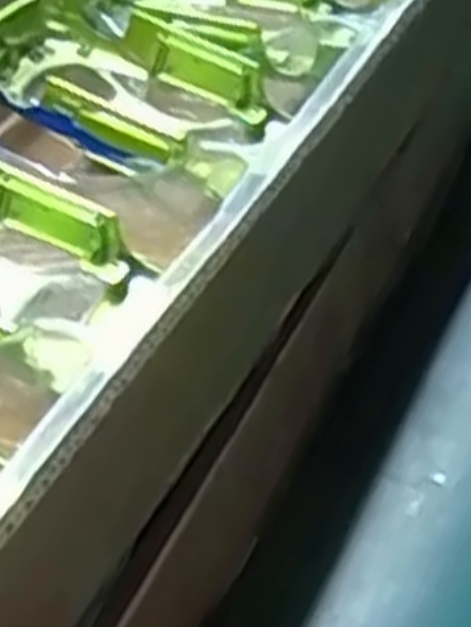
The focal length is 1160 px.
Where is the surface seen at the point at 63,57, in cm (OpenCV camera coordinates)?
(-6.3, -9.4, 42.6)

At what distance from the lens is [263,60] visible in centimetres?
40.9

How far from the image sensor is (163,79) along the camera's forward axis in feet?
1.374

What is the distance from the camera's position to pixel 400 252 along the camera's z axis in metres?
0.411

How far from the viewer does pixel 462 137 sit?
48.5cm

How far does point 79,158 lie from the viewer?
40.1cm

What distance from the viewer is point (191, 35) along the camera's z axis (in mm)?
406

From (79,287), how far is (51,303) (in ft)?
0.033

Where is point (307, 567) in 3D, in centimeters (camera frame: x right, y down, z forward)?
(2.2, 7.6, 34.9)

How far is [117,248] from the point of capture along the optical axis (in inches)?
13.64

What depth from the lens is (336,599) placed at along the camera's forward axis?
0.342 meters

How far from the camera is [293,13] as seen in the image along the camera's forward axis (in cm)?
44.2

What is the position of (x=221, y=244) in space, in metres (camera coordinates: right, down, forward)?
(-0.004, -0.018, 0.296)
